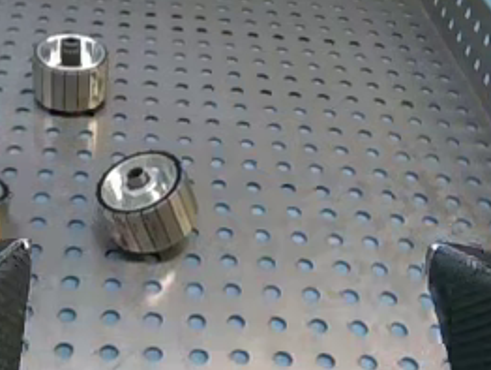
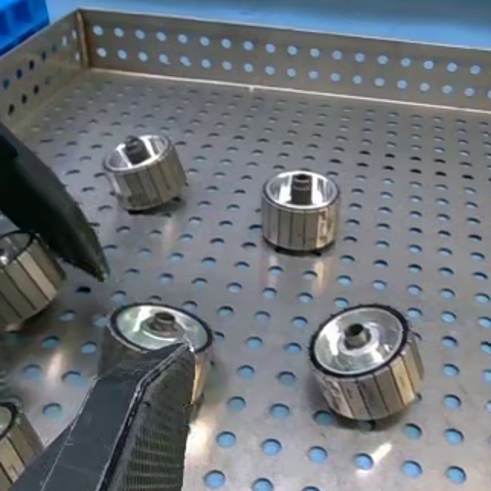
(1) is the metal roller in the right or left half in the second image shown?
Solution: Right.
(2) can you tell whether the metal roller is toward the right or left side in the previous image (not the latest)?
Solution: Left.
